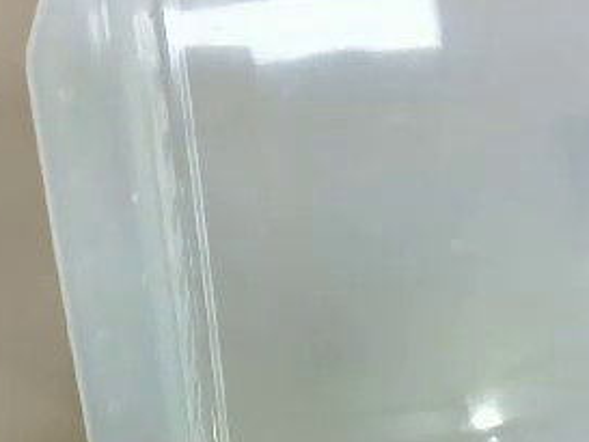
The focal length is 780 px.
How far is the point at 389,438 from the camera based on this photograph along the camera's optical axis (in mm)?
198

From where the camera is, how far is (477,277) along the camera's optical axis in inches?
7.58

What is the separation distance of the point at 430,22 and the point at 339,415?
3.93 inches

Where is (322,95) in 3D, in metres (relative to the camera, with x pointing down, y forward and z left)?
(-0.030, 0.185, -0.007)

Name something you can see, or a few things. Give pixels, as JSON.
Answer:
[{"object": "basket", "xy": [130, 261]}]

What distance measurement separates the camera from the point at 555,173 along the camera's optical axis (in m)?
0.188

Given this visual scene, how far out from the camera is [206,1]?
179 mm

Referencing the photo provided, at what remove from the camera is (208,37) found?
181mm

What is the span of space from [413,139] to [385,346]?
0.169ft

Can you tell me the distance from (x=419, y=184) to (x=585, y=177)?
4.3 cm

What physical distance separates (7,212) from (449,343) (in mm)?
121

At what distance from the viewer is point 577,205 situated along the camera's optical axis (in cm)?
19.0

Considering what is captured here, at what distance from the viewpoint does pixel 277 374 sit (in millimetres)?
194

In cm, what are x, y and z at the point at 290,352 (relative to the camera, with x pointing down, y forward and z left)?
(3.2, 19.3, 0.1)

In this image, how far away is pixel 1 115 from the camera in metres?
0.197
